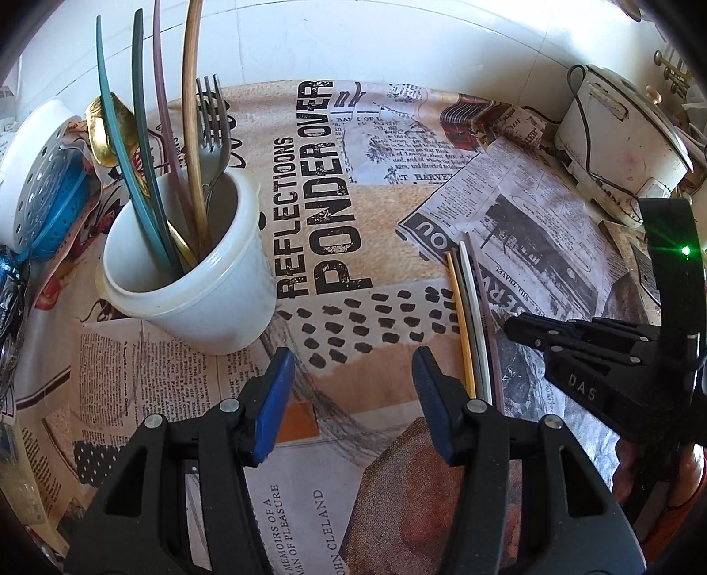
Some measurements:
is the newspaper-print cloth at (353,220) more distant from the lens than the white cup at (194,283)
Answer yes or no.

Yes.

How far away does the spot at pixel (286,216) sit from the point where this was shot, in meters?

0.228 m.

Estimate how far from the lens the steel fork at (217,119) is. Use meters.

0.105 m.

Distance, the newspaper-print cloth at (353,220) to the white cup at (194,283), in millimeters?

160 mm.

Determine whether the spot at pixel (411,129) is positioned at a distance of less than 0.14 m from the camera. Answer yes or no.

No.

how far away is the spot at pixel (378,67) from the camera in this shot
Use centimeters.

27.4 cm.

